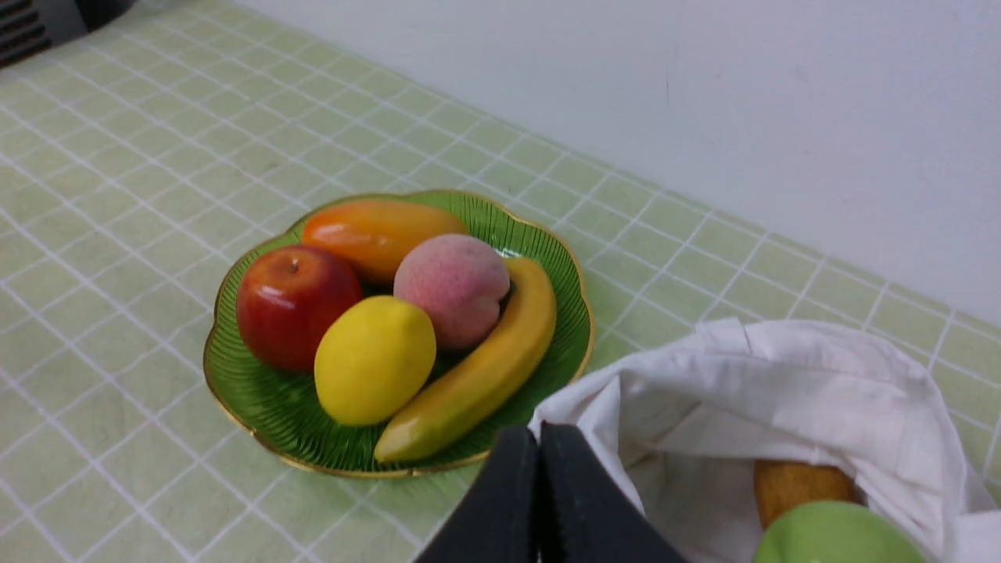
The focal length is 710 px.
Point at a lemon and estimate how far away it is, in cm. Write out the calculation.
Location: (377, 350)
Edge pixels: (324, 409), (422, 310)
Apparent size = √((422 − 324)² + (409 − 310)²) = 139 px
Real size ≈ 8.1 cm
Distance from the camera = focal length × real size / apparent size = 710 × 8.1 / 139 = 41.4 cm
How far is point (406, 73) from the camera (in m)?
0.780
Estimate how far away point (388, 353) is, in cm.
40.0
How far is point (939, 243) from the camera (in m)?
0.529
